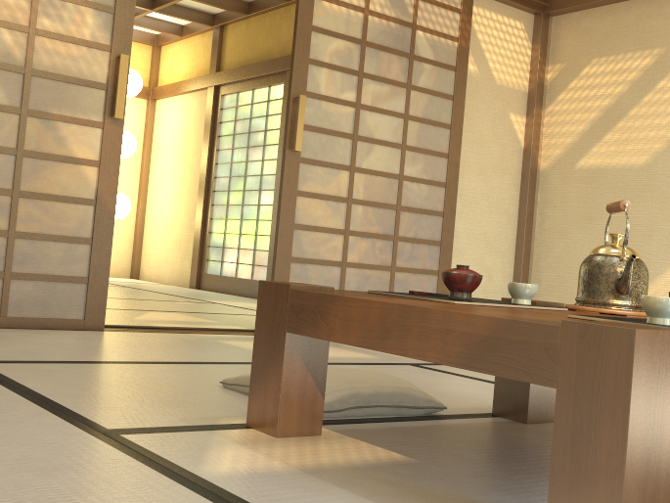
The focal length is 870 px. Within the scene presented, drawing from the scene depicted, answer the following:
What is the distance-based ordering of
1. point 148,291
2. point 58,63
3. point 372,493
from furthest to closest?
point 148,291 > point 58,63 > point 372,493

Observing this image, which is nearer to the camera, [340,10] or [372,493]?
[372,493]

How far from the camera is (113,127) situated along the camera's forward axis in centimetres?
399

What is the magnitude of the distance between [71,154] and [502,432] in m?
2.42

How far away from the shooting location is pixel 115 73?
13.1 feet

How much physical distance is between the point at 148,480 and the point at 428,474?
582 millimetres

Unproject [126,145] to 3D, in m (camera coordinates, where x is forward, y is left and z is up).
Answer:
(9.70, 2.36, 1.20)

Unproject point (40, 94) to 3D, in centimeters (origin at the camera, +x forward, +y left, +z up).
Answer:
(378, 131, 70)

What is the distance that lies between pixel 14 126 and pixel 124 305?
2210mm

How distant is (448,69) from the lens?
17.5 feet

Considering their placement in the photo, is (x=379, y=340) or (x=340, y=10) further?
(x=340, y=10)

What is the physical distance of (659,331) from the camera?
1337 mm

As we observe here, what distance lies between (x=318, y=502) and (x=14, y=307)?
2.66 m

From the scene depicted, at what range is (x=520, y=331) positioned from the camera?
146 cm

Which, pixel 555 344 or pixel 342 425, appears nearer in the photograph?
pixel 555 344

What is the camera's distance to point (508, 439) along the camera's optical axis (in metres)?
2.24

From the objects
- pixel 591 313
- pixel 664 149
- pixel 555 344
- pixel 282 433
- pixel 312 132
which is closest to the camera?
pixel 555 344

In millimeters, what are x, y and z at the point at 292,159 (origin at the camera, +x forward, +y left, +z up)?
(4636, 226, 496)

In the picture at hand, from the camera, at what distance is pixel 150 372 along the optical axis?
2.80 m

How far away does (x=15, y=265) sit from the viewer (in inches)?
147

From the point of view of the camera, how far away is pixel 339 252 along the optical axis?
16.0ft

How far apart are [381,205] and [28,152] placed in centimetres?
208

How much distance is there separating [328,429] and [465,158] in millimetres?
3721
